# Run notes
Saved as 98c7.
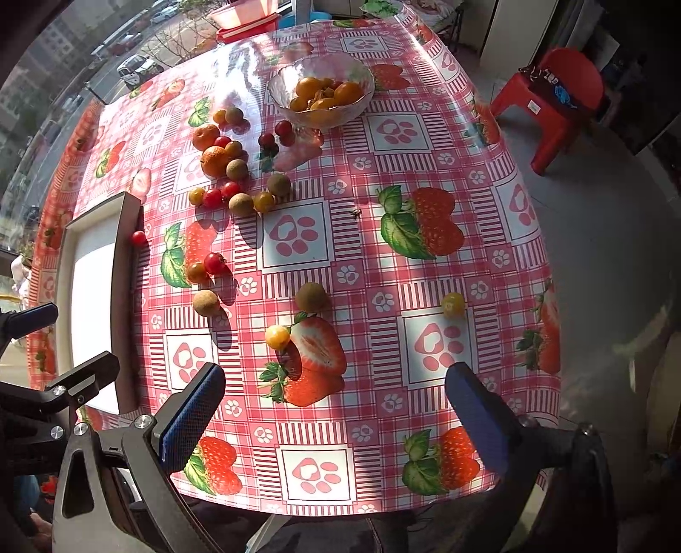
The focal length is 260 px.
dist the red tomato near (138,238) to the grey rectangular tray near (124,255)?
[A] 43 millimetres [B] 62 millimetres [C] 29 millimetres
C
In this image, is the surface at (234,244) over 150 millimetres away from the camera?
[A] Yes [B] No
A
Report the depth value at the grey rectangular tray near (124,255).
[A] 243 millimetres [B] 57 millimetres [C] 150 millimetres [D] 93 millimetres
A
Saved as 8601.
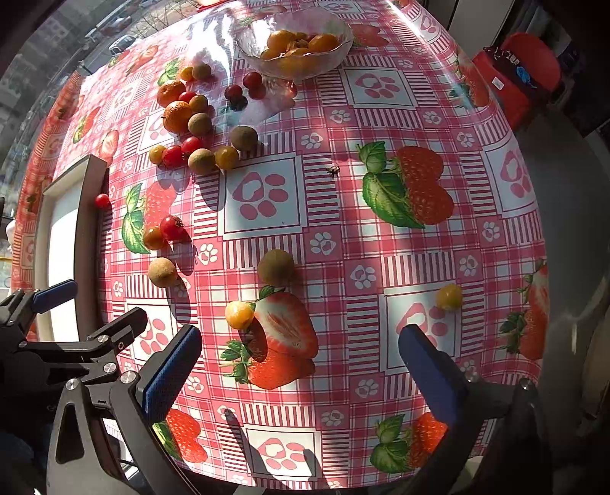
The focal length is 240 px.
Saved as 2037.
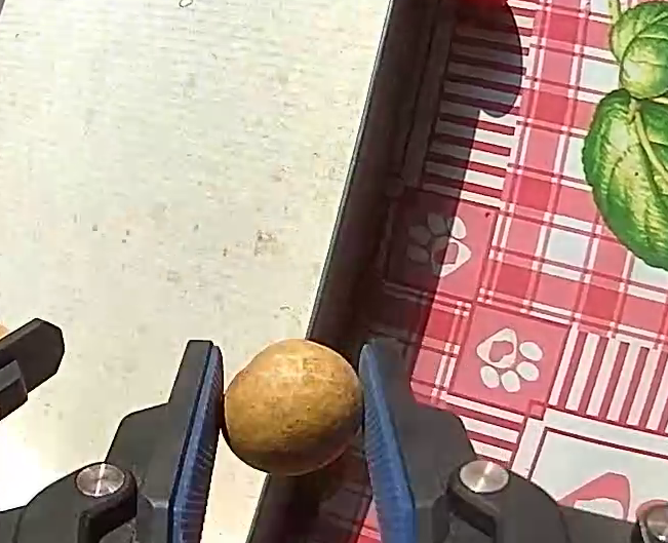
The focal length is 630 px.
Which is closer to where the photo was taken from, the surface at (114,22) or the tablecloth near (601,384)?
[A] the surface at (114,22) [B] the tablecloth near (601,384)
B
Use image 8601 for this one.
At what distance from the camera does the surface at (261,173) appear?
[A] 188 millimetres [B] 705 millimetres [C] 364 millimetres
A
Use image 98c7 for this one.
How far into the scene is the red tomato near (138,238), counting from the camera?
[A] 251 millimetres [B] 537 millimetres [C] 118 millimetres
A
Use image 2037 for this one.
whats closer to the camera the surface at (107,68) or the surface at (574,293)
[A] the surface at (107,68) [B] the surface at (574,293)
B
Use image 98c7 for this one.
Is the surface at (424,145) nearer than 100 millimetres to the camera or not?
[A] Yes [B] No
B
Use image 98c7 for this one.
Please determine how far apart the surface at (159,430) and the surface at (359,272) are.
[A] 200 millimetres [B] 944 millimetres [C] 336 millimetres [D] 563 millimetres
A
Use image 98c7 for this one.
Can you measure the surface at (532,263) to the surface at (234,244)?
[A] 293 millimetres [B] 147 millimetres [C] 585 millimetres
A
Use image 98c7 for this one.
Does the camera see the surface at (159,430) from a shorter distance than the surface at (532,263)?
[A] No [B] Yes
B
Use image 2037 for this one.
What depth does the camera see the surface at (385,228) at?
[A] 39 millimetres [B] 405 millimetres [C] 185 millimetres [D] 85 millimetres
C
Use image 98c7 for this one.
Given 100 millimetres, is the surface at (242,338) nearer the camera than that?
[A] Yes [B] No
B
